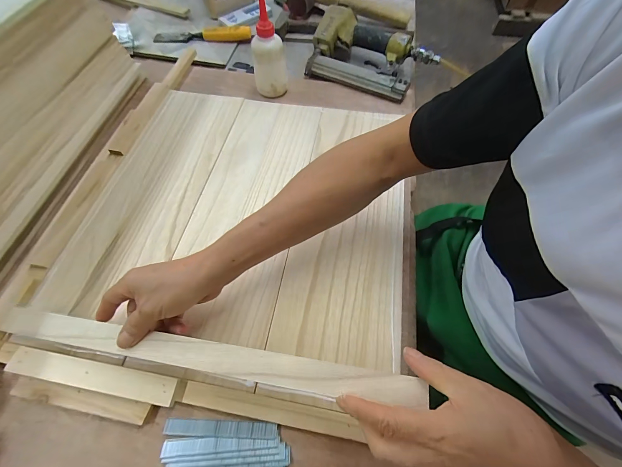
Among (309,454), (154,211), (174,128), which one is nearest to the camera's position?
(309,454)

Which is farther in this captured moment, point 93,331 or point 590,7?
point 93,331

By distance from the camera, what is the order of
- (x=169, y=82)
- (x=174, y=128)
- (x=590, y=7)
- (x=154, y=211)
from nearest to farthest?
(x=590, y=7)
(x=154, y=211)
(x=174, y=128)
(x=169, y=82)

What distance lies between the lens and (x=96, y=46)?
0.506 meters

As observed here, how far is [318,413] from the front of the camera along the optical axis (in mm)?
289

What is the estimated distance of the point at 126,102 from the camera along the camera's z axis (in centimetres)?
56.2

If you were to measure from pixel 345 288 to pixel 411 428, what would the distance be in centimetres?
17.7

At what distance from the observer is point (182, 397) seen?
0.985 feet

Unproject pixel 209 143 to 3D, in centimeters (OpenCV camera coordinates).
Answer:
(-17.5, -15.4, 49.0)

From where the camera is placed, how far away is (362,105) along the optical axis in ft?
1.819

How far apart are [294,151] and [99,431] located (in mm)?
435

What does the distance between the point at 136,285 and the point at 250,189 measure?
220mm

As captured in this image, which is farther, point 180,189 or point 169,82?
point 169,82

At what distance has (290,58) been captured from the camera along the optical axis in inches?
24.84

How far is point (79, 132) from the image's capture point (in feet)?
1.628

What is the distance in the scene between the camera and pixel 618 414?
0.186 meters

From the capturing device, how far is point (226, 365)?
0.269 metres

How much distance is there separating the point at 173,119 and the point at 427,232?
1.600 ft

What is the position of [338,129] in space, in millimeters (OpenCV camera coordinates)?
(49, -186, 508)

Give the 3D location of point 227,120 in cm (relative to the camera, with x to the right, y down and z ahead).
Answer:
(-15.1, -20.4, 51.4)

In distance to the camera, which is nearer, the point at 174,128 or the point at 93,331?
the point at 93,331

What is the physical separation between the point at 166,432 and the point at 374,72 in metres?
0.643

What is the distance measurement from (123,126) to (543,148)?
0.593 meters
